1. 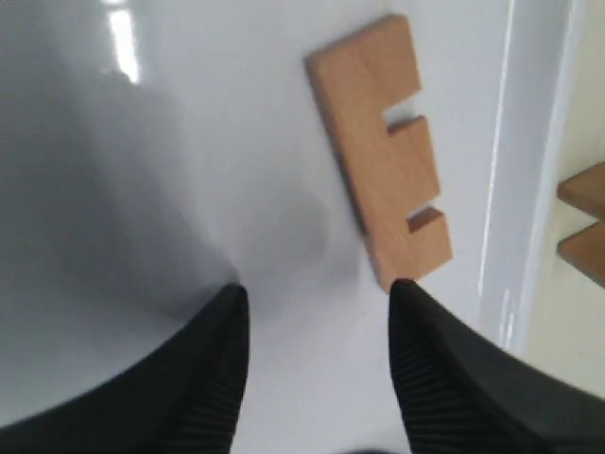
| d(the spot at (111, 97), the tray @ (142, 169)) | 1.6 centimeters |
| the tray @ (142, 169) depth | 10.0 centimeters |
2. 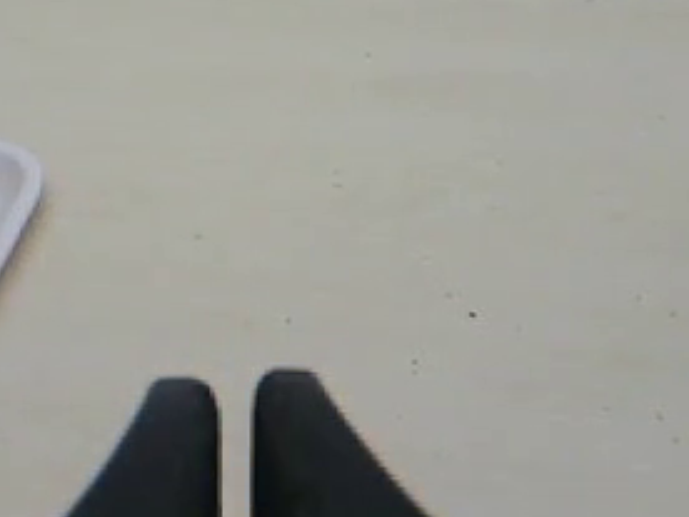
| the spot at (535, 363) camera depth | 39.2 centimeters |
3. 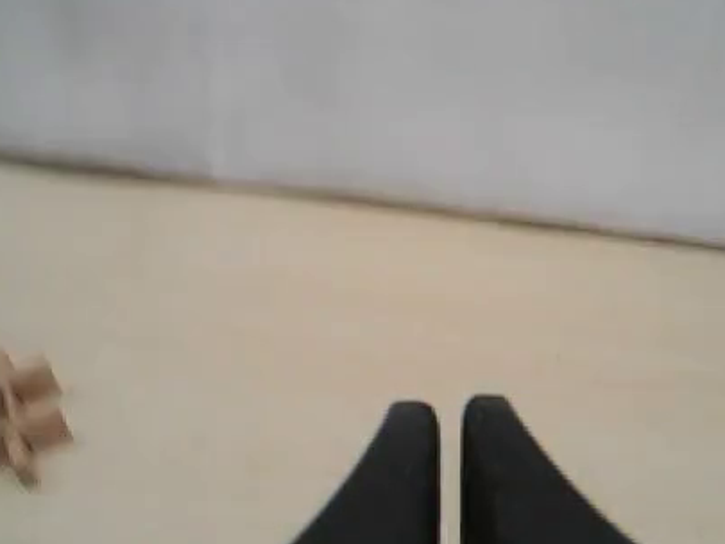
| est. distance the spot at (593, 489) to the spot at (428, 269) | 16.2 centimeters |
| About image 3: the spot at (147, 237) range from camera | 53.5 centimeters |
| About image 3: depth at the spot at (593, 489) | 43.1 centimeters |
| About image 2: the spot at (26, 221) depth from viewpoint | 43.4 centimeters |
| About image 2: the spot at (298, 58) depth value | 53.3 centimeters |
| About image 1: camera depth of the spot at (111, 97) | 9.2 centimeters |
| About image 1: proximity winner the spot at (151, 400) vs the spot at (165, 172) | the spot at (151, 400) |
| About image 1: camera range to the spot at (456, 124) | 13.8 centimeters |
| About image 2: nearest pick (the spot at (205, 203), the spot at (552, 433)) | the spot at (552, 433) |
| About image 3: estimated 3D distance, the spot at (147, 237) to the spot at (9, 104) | 11.7 centimeters |
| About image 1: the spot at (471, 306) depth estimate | 17.9 centimeters |
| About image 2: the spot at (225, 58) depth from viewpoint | 53.3 centimeters |
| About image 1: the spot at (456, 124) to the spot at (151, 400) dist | 11.1 centimeters |
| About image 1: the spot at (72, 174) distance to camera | 9.5 centimeters |
